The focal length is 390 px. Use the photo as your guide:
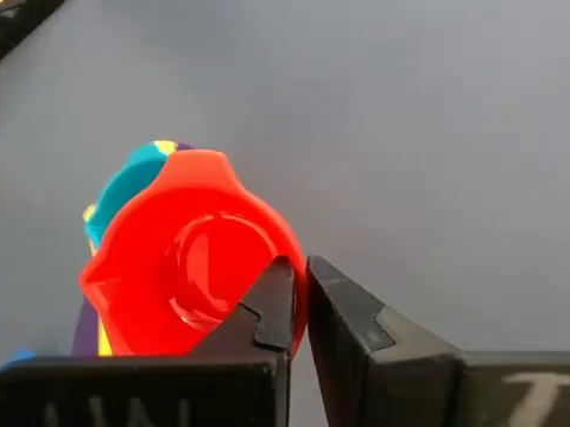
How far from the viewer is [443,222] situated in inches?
8.80

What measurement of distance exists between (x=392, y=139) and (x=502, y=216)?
81 mm

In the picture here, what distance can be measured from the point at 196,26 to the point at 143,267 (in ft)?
1.05

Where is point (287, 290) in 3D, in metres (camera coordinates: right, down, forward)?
(0.001, 0.016, 0.082)

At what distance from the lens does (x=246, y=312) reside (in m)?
0.07

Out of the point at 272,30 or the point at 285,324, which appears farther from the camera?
the point at 272,30

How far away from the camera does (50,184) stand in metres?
0.38

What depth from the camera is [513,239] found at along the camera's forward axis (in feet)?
0.68

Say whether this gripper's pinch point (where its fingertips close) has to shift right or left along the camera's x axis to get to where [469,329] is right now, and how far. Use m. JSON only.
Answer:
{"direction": "right", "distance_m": 0.087}

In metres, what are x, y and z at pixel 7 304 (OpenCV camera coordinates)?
(-0.250, 0.082, 0.338)

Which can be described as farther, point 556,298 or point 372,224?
point 372,224

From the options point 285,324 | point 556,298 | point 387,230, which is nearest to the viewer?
point 285,324

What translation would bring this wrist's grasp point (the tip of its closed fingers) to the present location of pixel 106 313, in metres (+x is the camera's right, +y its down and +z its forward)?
(-0.065, 0.014, 0.015)

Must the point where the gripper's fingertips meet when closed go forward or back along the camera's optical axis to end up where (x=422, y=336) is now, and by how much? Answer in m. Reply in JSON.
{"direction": "back", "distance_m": 0.046}

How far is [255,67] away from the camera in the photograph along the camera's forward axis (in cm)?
32.7

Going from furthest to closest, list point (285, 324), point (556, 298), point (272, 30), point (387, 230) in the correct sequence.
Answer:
point (272, 30), point (387, 230), point (556, 298), point (285, 324)

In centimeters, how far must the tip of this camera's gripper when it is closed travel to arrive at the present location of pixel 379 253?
13.1

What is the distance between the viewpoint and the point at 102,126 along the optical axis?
376 millimetres

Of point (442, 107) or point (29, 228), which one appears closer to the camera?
point (442, 107)

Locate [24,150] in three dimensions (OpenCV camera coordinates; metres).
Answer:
(-0.286, -0.070, 0.413)

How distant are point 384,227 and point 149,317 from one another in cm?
15.1

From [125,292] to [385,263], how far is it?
0.487 feet

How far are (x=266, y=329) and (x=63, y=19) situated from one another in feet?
1.84

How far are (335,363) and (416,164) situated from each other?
0.631ft

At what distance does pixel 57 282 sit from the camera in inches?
12.71

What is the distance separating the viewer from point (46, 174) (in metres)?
0.38

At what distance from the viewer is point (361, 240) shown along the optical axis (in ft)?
0.78
